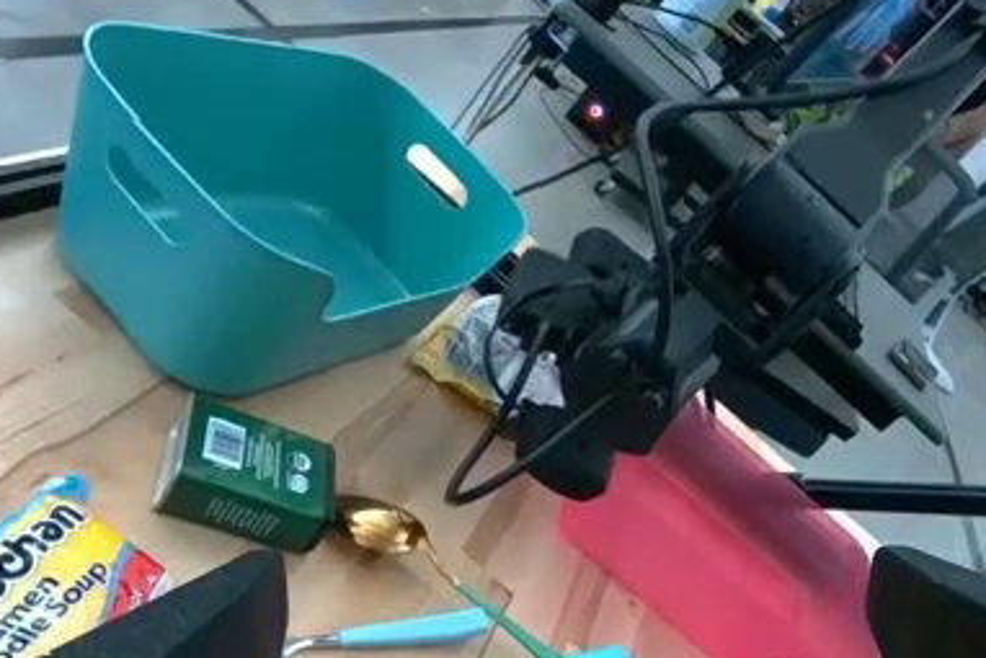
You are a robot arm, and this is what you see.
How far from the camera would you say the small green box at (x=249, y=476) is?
40.5 cm

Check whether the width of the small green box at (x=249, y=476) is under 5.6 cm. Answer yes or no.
no

